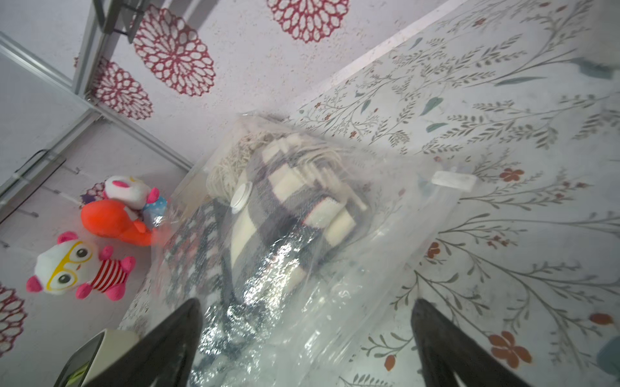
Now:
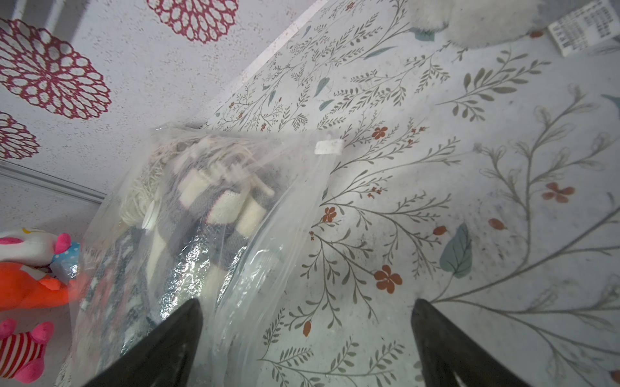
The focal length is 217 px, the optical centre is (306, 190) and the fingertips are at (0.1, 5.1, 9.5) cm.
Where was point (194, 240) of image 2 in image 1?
[288, 236]
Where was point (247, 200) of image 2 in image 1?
[342, 210]
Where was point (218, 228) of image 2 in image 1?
[315, 232]
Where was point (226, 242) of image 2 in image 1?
[314, 245]
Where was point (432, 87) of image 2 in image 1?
[604, 137]
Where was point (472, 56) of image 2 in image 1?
out of view
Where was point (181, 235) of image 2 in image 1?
[276, 227]
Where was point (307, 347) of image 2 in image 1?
[388, 382]
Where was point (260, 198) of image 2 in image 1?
[353, 210]
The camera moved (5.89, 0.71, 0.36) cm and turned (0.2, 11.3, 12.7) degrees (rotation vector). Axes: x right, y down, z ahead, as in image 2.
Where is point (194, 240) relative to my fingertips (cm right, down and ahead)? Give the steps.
Same point in image 1: (288, 236)
Lens distortion: small
Without the rotation = (288, 236) rotated by (-0.2, -11.3, -12.7) degrees = (255, 246)
Parallax in x = 255 - 194 = 61 px
Pixels from centre = 255 - 306 = -51 px
Depth = (focal length × move right - pixels from centre × move ahead) / parallax = (217 × 5.89 - (-51) × 0.36) / 61 = (1278.13 - (-18.36)) / 61 = 1296.49 / 61 = 21.3 cm
Right of the camera ≈ -11.1 cm
Down from the camera ≈ 4.6 cm
Offset = (right, down, depth) - fingertips = (-11.1, 4.6, 21.3) - (0.1, 5.1, 9.5) = (-11.2, -0.5, 11.8) cm
Is that point where the fingertips would close? no
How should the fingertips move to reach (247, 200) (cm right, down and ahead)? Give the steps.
Same point in image 1: (342, 210)
Lens distortion: small
Without the rotation = (342, 210) rotated by (-0.2, -11.3, -12.7) degrees = (303, 207)
Parallax in x = 303 - 247 = 56 px
Pixels from centre = 303 - 306 = -3 px
Depth = (focal length × move right - pixels from centre × move ahead) / parallax = (217 × 5.89 - (-3) × 0.36) / 56 = (1278.13 - (-1.08)) / 56 = 1279.21 / 56 = 22.8 cm
Right of the camera = (x - centre x) × depth / focal length = (247 - 306) × 22.8 / 217 = -6.2 cm
Down from the camera = (y - centre y) × depth / focal length = (200 - 190) × 22.8 / 217 = 1.1 cm
Offset = (right, down, depth) - fingertips = (-6.2, 1.1, 22.8) - (0.1, 5.1, 9.5) = (-6.3, -4.0, 13.3) cm
Is that point where the fingertips would close? no
